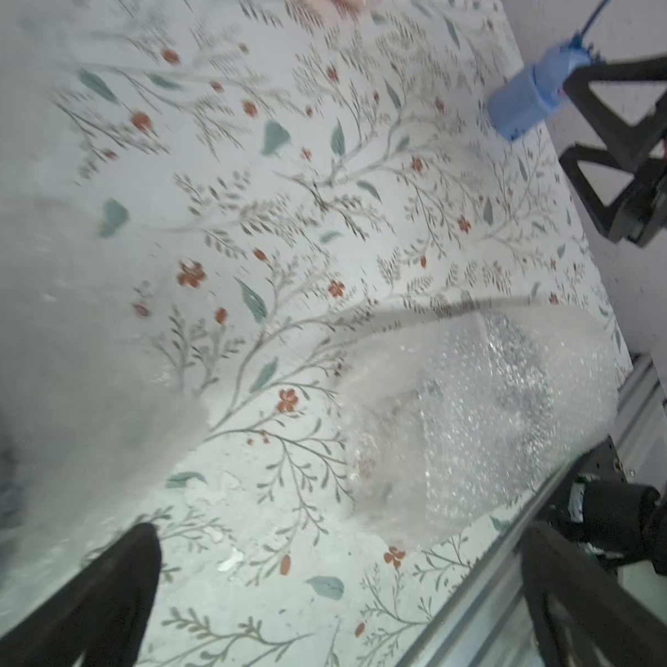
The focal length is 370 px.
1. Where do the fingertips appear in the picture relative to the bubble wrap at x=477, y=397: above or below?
below
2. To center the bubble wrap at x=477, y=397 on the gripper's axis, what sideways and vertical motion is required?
right 0.117 metres, down 0.117 metres
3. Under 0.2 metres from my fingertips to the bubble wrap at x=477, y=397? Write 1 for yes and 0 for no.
0
